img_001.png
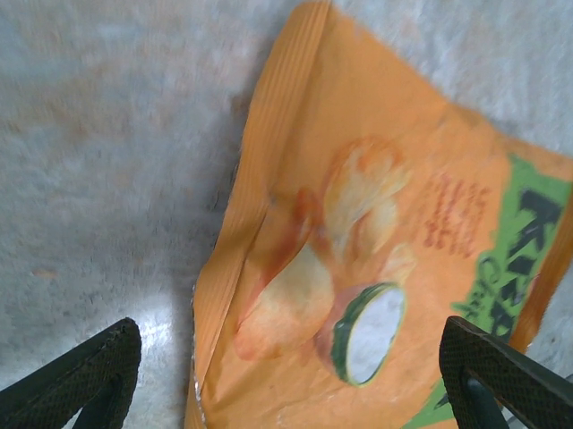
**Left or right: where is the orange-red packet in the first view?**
Right

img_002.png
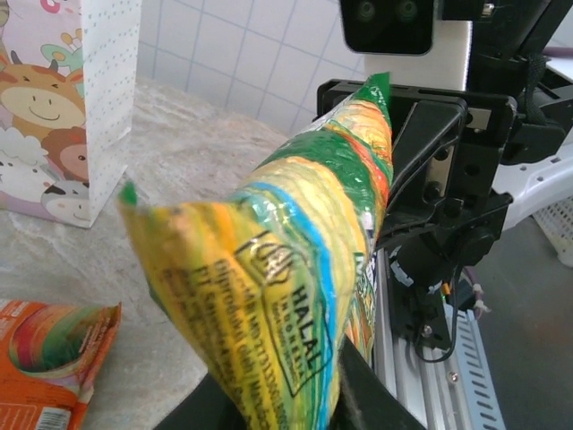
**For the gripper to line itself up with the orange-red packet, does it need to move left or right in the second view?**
Left

